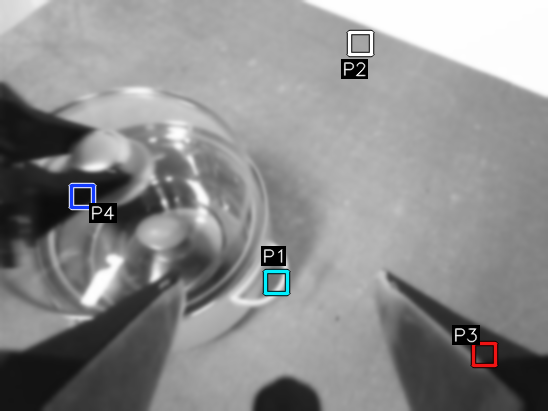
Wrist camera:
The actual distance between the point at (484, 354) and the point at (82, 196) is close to 309 mm.
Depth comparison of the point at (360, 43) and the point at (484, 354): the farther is the point at (360, 43).
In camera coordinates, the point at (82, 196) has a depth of 312 mm.
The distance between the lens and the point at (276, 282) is 503 mm.
